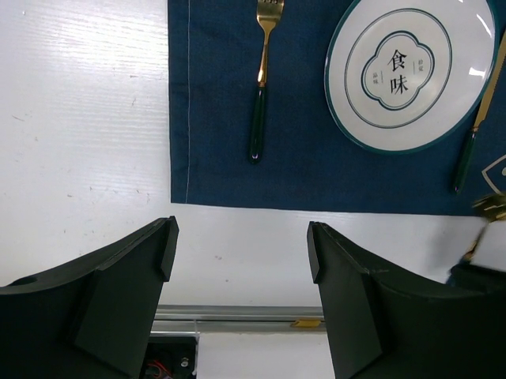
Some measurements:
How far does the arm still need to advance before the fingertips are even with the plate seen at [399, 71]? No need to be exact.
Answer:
About 22 cm
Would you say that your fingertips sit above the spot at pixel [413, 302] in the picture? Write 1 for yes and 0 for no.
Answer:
1
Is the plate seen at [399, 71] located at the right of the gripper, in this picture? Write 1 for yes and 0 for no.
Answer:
1
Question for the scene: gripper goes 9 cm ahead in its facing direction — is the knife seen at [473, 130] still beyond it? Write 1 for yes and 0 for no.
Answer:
1
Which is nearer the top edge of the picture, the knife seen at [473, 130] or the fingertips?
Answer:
The knife seen at [473, 130]
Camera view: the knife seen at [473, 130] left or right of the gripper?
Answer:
Right
